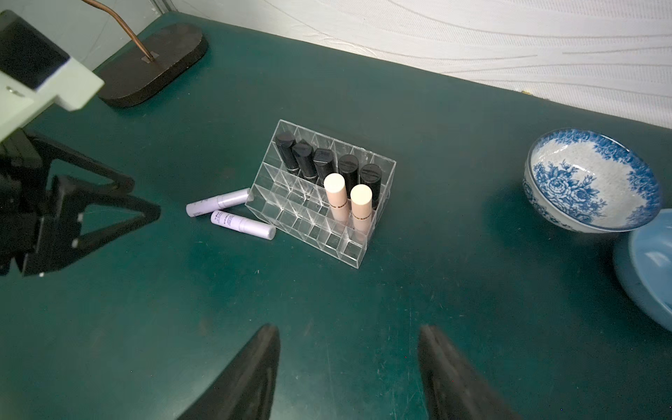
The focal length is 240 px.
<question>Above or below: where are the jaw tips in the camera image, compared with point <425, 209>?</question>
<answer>below</answer>
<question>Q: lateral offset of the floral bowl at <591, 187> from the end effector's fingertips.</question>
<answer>right 290 mm</answer>
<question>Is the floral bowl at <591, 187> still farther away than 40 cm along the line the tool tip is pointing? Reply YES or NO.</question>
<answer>NO</answer>
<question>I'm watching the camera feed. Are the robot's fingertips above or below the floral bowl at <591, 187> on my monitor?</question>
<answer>below</answer>
